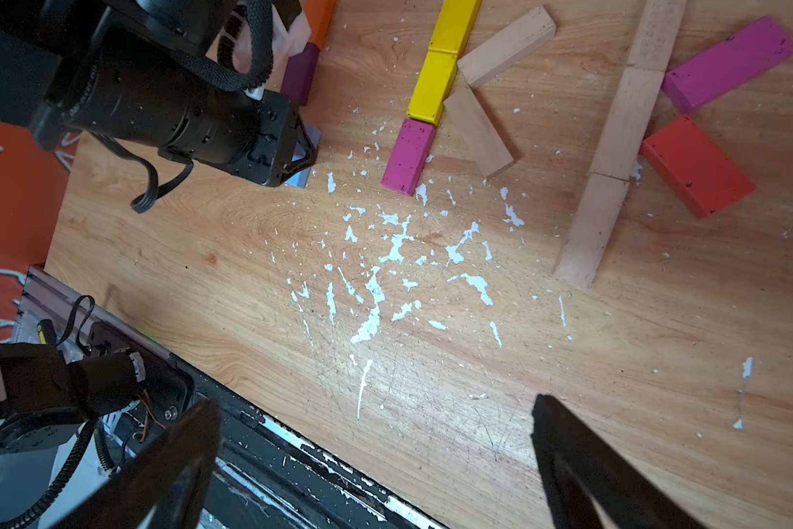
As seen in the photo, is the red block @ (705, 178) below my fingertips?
No.
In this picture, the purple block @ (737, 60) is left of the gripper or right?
Right.
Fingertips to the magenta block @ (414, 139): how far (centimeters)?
Around 23.8 centimeters.
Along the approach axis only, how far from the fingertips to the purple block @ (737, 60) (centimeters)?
Around 17.9 centimeters.
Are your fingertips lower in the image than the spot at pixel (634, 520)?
No.
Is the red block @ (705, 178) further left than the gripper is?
No.
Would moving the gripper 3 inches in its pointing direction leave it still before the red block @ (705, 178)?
Yes.
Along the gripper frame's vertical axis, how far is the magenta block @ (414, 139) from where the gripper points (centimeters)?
Up: 2.2 centimeters.
